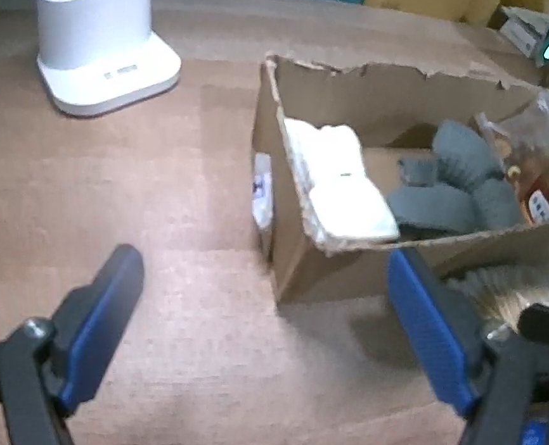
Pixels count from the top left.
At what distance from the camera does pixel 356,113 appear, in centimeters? 23.5 centimeters
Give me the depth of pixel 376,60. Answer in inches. 13.9 inches
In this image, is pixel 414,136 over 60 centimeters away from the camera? no
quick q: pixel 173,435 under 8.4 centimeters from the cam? no
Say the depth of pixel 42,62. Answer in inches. 9.2 inches
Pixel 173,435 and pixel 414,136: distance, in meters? 0.238 meters
